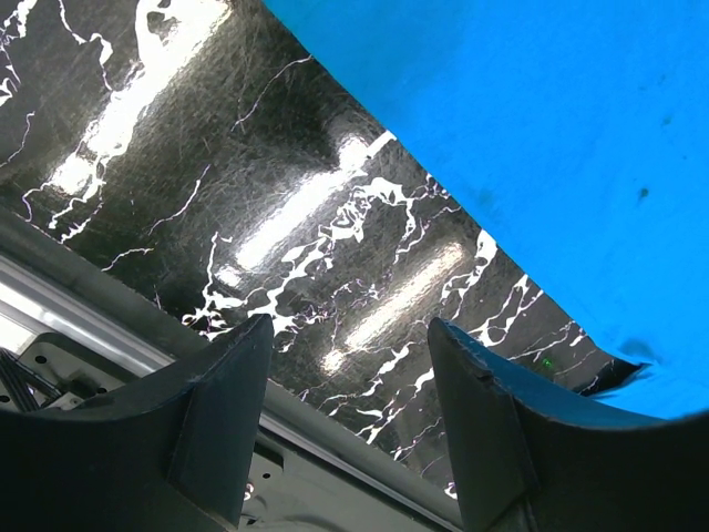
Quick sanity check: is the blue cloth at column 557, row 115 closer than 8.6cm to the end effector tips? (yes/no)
no

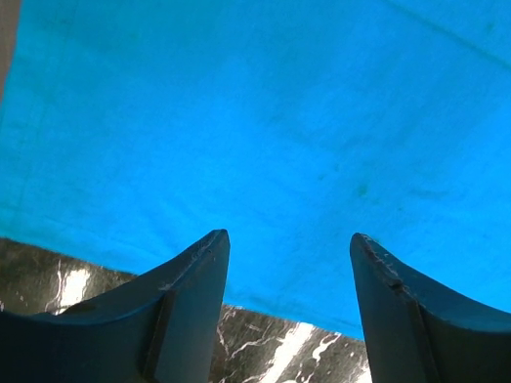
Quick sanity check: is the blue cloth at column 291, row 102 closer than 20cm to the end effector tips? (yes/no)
yes

